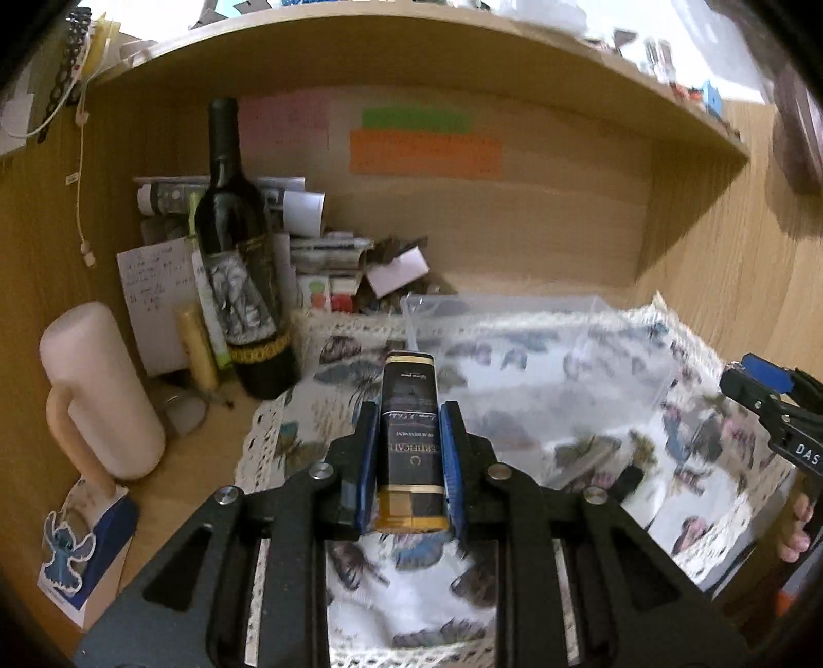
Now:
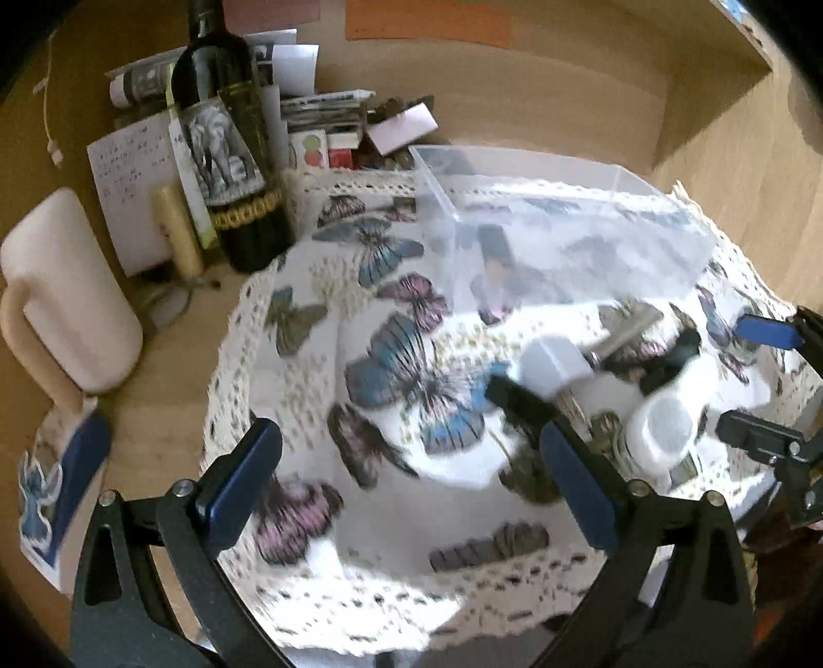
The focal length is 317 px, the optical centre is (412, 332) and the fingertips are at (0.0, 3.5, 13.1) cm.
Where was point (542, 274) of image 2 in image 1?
[510, 416]
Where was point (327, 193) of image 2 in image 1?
[329, 333]
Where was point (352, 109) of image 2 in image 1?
[352, 259]
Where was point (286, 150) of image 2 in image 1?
[294, 292]
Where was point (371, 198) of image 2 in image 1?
[367, 339]
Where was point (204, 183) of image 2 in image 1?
[223, 323]
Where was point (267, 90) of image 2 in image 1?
[278, 236]
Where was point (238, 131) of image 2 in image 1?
[254, 284]
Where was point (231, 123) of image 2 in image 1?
[248, 276]
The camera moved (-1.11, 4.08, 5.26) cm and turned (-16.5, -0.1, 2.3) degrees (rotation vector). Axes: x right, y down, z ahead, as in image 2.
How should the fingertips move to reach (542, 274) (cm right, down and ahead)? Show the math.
Same point in image 1: (510, 416)
Lens distortion: too large to triangulate
Estimated depth ≈ 18.5 cm
Right of the camera ≈ 8.2 cm
Down from the camera ≈ -3.7 cm
Offset = (right, down, depth) - fingertips = (8.2, -3.7, 18.5) - (0.0, 3.5, 13.1) = (8.2, -7.2, 5.4) cm
If I closed now, would that point be between the fingertips? no
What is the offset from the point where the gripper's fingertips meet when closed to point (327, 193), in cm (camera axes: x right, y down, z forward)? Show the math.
Same point in image 1: (329, 333)
Lens distortion: too large to triangulate
Estimated depth ≈ 28.2 cm
Right of the camera ≈ -8.3 cm
Down from the camera ≈ -13.6 cm
Offset = (right, down, depth) - fingertips = (-8.3, -13.6, 28.2) - (0.0, 3.5, 13.1) = (-8.3, -17.1, 15.1) cm
If I closed now, would that point be between the fingertips? no
